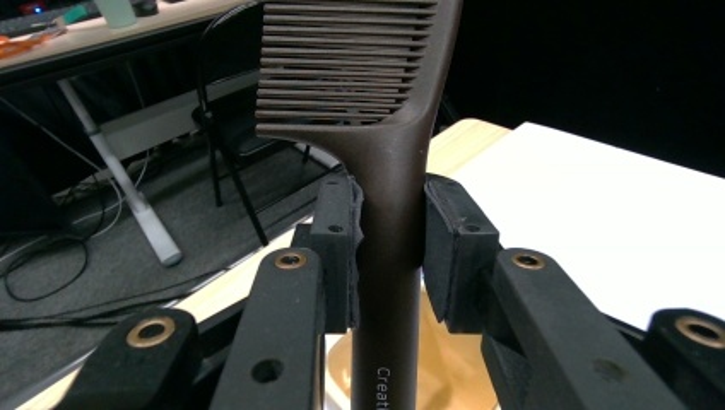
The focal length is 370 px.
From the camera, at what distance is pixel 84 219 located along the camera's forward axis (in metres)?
1.522

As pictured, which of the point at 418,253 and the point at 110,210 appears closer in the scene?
the point at 418,253

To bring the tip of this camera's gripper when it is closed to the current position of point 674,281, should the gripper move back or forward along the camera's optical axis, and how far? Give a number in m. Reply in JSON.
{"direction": "forward", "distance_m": 0.208}

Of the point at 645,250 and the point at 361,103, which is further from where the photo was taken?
the point at 645,250

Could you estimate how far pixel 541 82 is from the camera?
1079 millimetres

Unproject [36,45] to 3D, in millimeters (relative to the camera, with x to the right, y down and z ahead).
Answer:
(-701, -345, 794)

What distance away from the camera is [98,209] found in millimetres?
1566

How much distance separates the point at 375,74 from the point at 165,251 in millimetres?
1399

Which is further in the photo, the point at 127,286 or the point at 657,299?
the point at 127,286

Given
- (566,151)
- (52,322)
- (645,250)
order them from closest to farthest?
1. (645,250)
2. (566,151)
3. (52,322)

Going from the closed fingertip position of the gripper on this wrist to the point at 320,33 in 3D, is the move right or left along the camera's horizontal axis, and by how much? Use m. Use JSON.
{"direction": "left", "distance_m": 0.021}

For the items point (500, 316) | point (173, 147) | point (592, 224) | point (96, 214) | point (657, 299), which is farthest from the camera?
point (173, 147)

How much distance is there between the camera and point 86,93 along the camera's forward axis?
4.732ft

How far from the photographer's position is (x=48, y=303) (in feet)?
3.982

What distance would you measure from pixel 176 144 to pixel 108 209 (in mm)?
444

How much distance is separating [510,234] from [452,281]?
0.323 metres

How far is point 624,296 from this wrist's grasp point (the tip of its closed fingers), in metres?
0.302

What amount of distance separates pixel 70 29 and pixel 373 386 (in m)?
1.197

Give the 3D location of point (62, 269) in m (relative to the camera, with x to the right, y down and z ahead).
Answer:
(-1.083, 0.230, 1.327)

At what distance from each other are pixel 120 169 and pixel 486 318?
61.20 inches

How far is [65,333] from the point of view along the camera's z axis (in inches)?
44.22

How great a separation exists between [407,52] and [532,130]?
1.604 ft

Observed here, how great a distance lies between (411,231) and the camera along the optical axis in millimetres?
102

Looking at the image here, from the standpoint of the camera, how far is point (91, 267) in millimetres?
1321

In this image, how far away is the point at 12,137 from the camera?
123.7 cm

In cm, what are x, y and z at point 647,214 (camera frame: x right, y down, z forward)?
(29.5, 0.9, 38.2)

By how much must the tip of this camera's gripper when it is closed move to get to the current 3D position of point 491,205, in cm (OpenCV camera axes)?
(13.2, -0.1, 29.8)
